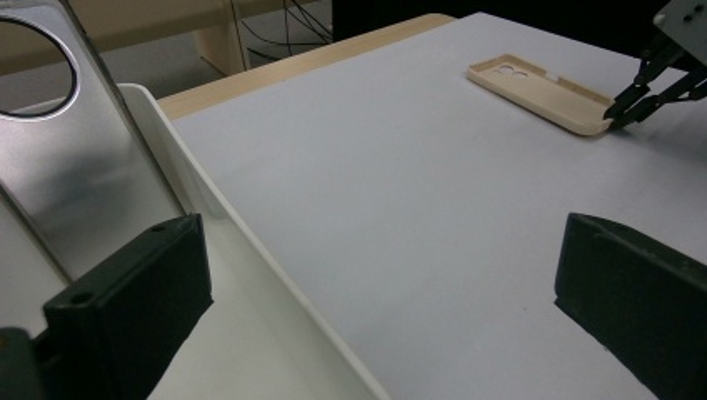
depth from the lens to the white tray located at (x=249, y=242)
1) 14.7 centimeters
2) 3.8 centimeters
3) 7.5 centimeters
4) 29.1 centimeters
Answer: 1)
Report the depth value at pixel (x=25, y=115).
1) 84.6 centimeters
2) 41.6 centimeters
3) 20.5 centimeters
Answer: 3)
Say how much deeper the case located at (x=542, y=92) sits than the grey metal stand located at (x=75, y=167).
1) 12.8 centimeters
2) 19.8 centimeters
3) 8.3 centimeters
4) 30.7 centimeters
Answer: 2)
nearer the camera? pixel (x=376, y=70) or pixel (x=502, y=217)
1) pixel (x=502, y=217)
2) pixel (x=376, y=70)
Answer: 1)
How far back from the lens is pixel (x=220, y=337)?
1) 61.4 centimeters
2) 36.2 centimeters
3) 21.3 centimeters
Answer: 3)
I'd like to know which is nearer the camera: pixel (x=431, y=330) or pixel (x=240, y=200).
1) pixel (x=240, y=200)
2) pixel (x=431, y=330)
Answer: 2)
